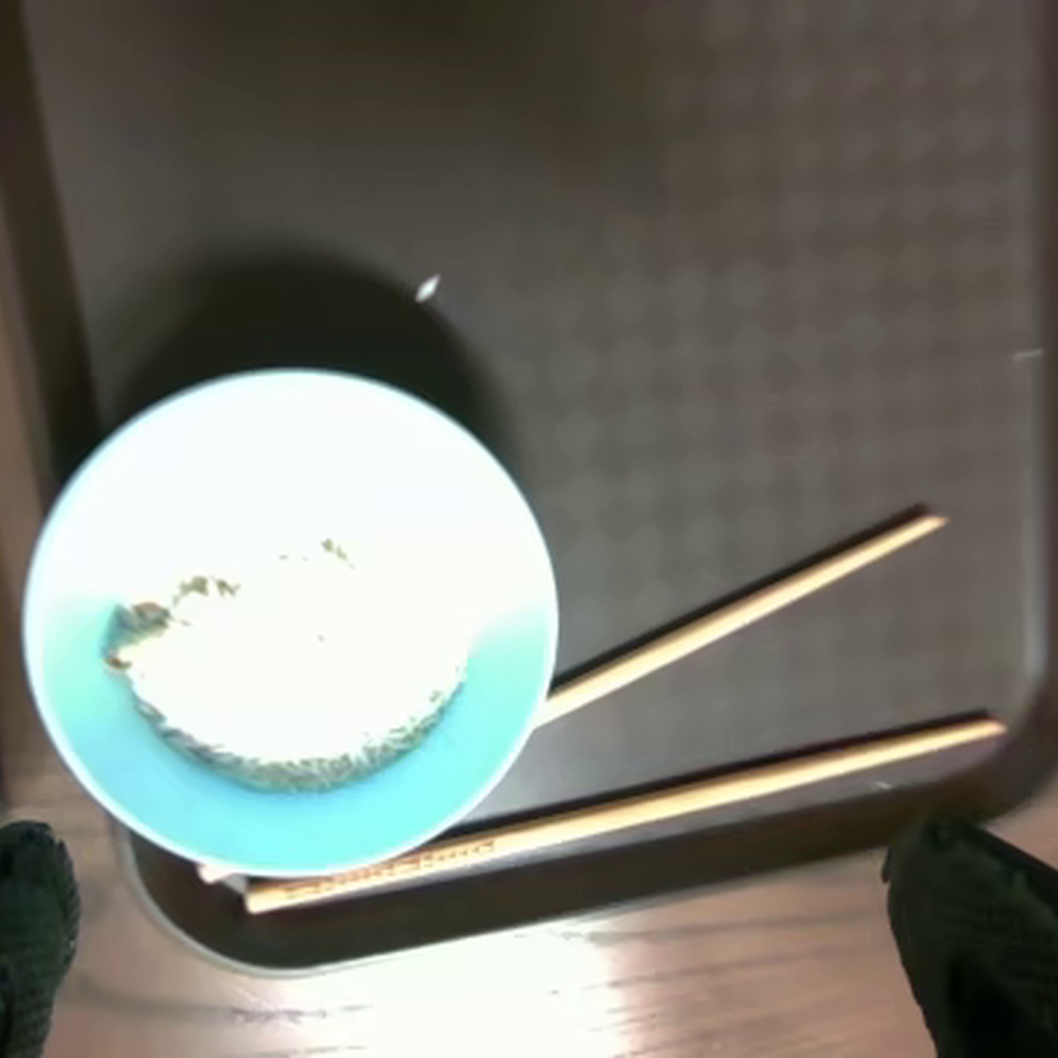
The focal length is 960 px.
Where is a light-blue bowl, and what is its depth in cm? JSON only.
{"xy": [280, 459], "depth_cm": 24.3}
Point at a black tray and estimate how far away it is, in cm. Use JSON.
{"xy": [750, 207], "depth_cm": 26.6}
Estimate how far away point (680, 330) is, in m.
0.269
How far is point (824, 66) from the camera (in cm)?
26.3
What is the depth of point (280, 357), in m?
0.253
